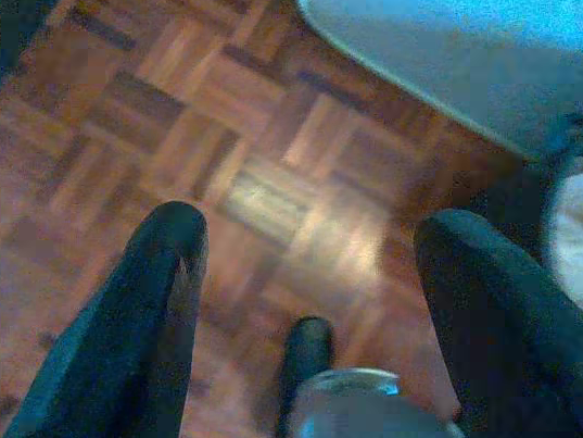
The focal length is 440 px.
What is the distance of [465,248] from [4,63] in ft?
2.569

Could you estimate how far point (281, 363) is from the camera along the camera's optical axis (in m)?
0.638

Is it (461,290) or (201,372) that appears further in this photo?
(201,372)

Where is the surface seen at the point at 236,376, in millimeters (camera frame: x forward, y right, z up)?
(628, -79, -223)

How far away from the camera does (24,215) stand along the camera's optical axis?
2.116 feet

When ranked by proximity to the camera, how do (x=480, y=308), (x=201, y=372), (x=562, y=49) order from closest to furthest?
(x=480, y=308)
(x=562, y=49)
(x=201, y=372)

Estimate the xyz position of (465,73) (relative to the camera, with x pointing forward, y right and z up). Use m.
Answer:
(0.588, 0.233, 0.195)

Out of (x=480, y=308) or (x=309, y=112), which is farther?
(x=309, y=112)

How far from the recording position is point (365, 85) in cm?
69.4

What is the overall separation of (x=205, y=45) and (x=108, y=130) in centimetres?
20.4

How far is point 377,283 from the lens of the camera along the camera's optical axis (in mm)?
661

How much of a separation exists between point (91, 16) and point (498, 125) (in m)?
0.655

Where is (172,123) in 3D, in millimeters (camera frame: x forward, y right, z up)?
(670, -185, 147)

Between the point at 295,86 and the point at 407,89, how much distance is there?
0.178 metres

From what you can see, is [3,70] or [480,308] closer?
[480,308]

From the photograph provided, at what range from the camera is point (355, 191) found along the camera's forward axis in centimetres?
67.6

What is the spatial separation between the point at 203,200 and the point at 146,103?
0.584ft

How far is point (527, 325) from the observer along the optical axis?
0.065m

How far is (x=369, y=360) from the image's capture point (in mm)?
645

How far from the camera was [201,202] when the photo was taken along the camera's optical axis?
25.97 inches

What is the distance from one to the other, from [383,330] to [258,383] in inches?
7.68

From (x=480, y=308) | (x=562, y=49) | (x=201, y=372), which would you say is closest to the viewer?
(x=480, y=308)

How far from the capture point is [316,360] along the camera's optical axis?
1.990ft
